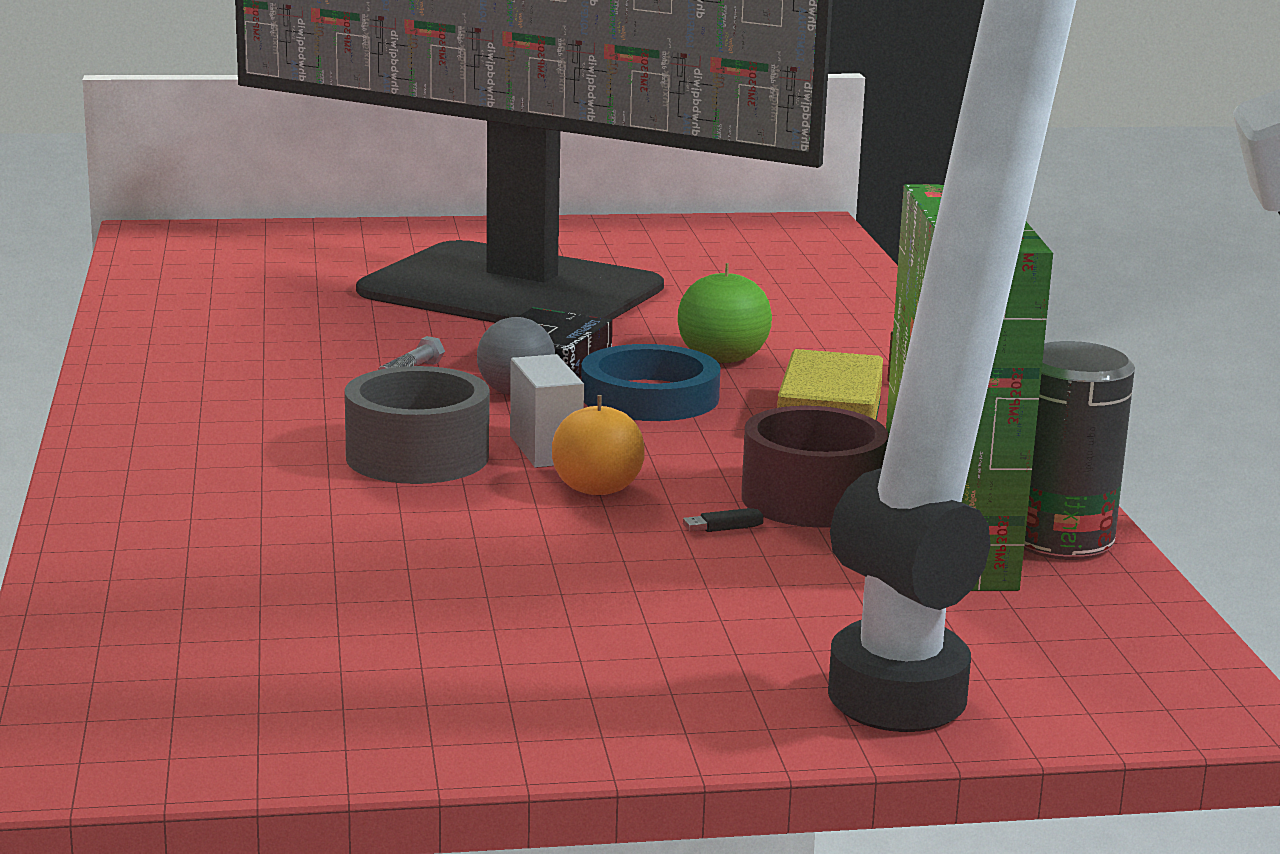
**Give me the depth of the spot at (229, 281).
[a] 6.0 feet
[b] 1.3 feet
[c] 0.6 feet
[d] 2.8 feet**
a

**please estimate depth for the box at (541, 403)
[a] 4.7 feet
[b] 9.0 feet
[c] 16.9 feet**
a

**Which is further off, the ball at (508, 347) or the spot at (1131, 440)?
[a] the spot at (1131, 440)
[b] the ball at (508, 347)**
a

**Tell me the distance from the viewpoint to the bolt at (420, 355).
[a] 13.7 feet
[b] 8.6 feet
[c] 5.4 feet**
c

